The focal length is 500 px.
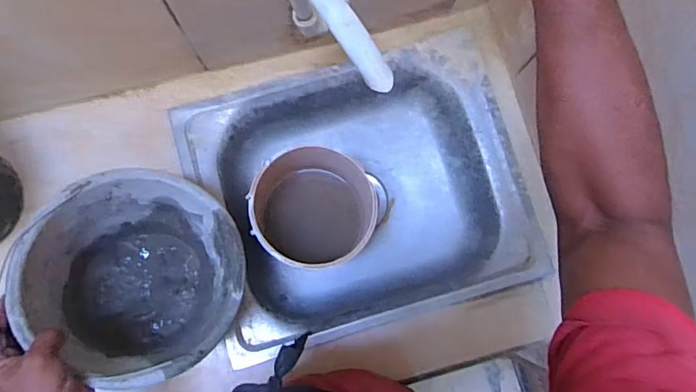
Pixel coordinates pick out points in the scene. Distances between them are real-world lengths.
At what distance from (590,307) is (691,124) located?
246 mm

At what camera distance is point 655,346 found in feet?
0.96

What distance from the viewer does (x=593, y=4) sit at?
35.6 cm

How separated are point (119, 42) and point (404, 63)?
418 millimetres

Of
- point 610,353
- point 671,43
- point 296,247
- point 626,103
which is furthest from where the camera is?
point 296,247

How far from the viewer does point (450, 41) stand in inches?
31.98

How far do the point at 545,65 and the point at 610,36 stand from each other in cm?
5.0

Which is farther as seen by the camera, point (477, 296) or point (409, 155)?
point (409, 155)

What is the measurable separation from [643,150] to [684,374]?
167 mm

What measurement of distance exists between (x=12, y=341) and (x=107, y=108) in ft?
1.23

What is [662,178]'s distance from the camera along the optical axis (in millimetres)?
380

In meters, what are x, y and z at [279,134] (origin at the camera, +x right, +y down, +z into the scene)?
(-0.119, -0.106, 0.874)

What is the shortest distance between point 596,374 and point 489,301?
480mm

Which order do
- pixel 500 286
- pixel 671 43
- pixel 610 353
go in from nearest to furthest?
pixel 610 353 → pixel 671 43 → pixel 500 286

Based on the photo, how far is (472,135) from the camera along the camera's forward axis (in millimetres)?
799

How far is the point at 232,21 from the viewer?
716 mm

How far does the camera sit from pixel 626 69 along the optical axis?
363 mm

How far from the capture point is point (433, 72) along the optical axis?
0.80 m

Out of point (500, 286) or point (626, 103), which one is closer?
point (626, 103)

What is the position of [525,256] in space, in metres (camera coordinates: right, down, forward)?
(0.268, 0.091, 0.758)

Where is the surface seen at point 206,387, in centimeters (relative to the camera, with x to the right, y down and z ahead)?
(-20.7, 28.0, 73.4)

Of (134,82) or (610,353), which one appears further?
(134,82)

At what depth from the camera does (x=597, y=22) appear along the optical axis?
0.36m
